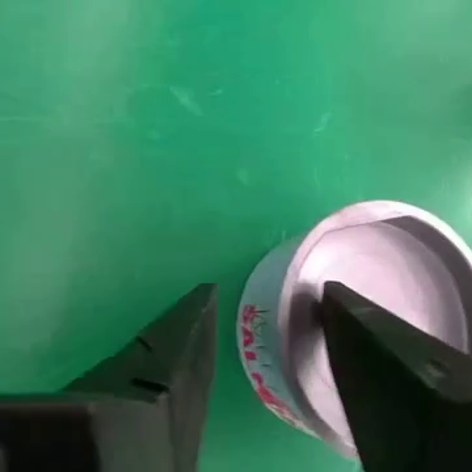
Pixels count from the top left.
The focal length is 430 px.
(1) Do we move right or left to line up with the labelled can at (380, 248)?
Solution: right
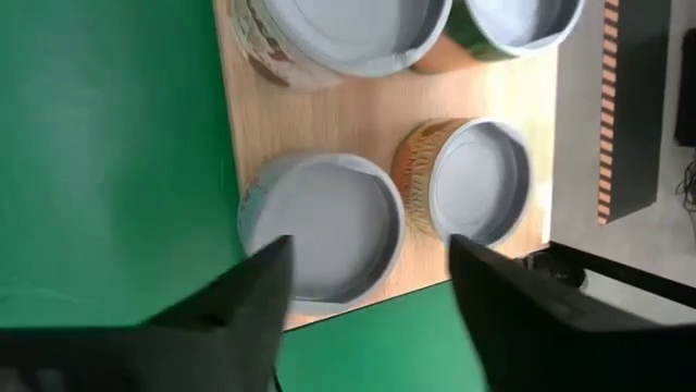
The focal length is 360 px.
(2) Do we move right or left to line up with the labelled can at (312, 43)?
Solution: left
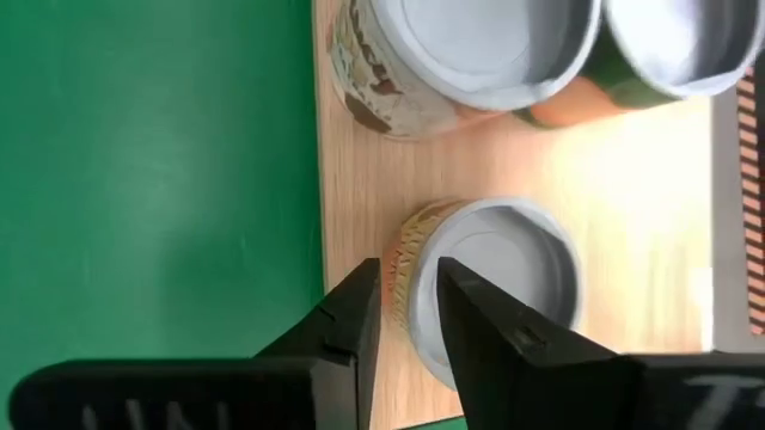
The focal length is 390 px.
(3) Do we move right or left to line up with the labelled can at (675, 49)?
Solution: right
